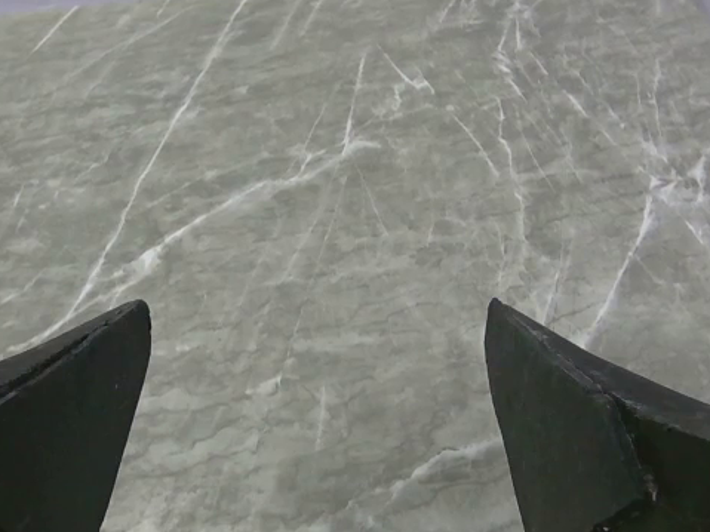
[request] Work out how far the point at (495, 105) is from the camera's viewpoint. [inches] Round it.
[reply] roughly 14 in
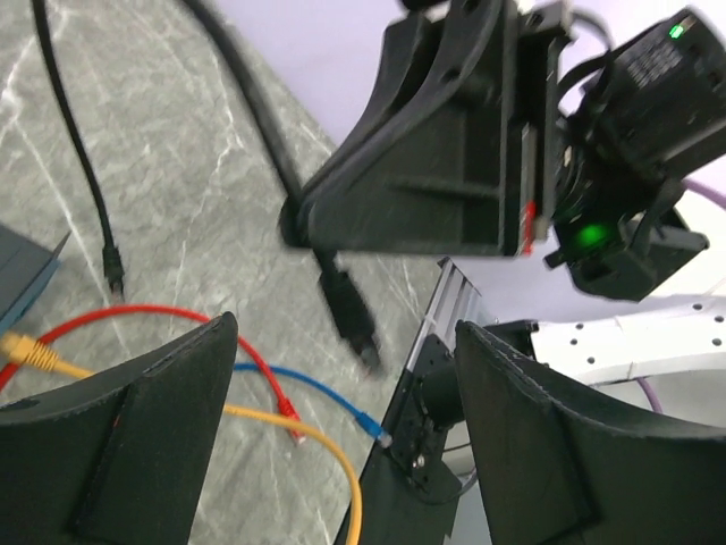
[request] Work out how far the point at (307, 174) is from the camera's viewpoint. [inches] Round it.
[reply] roughly 23 in
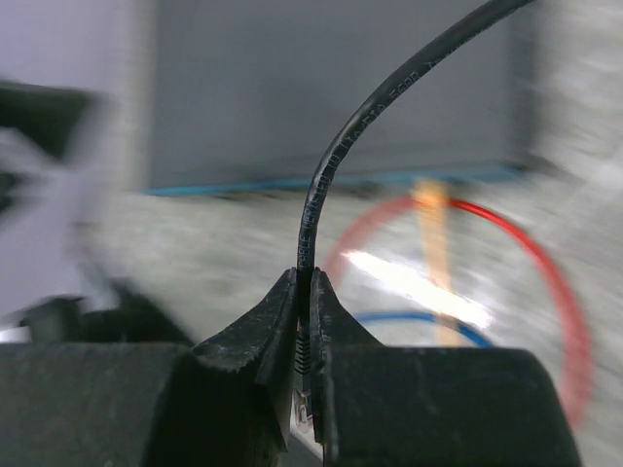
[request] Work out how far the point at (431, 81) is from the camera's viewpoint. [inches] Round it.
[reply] roughly 10 in
